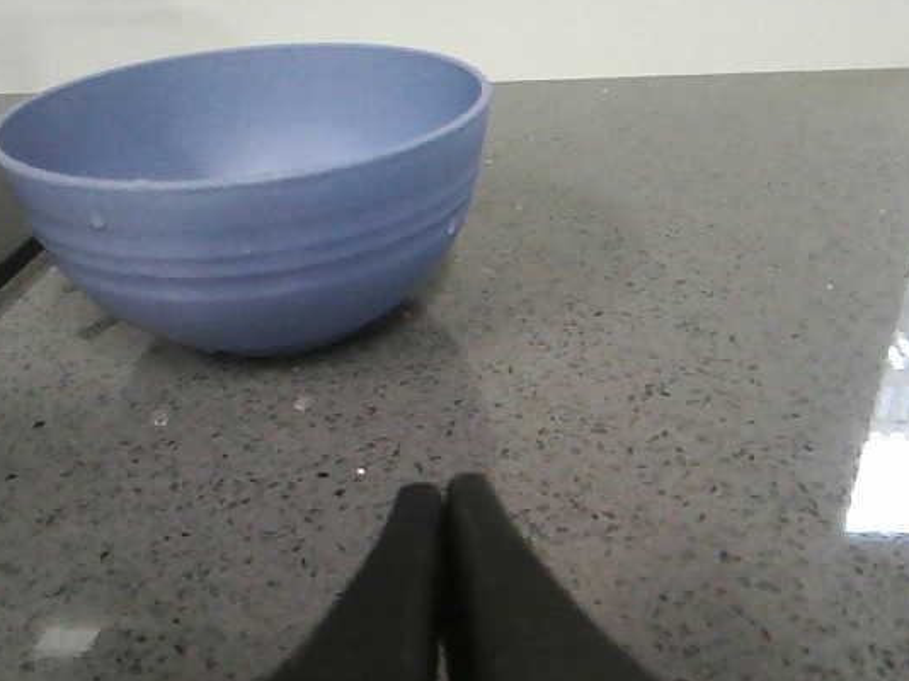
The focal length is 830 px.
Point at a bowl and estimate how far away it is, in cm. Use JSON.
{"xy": [242, 200], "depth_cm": 19.5}
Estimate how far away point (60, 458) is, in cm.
22.5
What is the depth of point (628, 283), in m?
0.30
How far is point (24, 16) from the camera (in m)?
0.54
